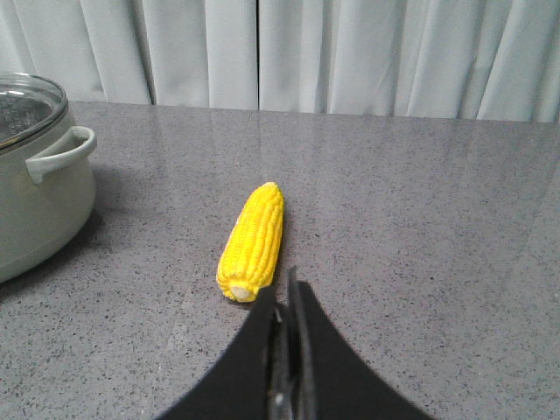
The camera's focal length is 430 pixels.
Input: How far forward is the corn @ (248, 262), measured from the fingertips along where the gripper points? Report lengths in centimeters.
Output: 23.9cm
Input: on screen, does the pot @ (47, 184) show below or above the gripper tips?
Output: above
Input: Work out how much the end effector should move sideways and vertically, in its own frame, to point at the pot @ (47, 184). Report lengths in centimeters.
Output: 21.2cm left / 5.3cm down
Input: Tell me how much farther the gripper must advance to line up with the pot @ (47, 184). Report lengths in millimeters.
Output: 271mm
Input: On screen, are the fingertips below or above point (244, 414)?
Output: above
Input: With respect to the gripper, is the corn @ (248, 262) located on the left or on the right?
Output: left
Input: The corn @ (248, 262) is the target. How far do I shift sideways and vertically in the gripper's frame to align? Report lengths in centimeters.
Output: 3.1cm left / 11.4cm down
